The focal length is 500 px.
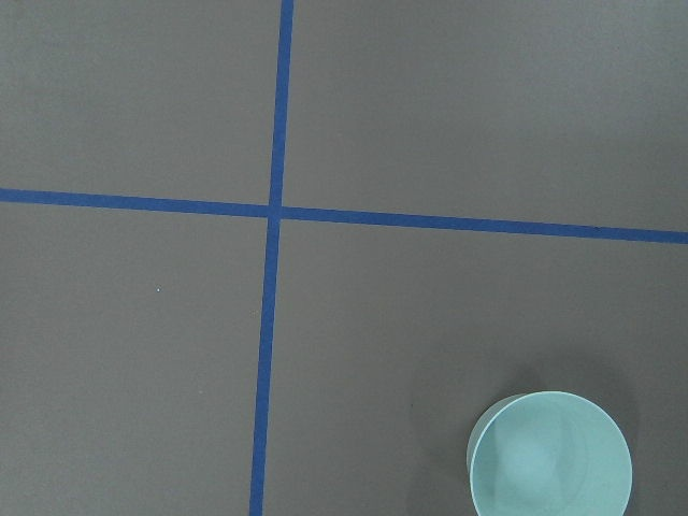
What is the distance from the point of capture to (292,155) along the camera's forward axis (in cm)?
40.6

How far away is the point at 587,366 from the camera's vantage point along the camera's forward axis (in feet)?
1.35

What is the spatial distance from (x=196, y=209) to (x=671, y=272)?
1.310 feet

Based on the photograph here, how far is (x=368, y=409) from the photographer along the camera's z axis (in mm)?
399

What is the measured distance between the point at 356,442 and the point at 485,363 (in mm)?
122

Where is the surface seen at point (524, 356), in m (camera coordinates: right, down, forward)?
(0.148, 0.079, 0.409)

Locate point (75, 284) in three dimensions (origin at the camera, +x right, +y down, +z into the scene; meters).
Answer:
(-0.210, 0.019, 0.390)

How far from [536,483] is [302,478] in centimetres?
18.9

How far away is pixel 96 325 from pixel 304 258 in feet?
0.56

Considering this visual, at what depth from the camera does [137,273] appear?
1.289 ft

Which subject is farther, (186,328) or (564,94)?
(564,94)

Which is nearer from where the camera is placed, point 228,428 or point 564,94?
point 228,428

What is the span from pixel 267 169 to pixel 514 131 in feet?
0.69

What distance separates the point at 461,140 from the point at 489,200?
55 mm

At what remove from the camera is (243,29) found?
16.09 inches

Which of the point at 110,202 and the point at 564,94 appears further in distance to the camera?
the point at 564,94

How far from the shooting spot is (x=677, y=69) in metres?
0.43

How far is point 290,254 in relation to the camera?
0.40 meters

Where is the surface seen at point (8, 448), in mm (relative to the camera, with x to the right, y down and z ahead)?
(-257, 145, 380)

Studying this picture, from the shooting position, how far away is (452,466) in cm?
40.1

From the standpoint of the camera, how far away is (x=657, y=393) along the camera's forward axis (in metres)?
0.41
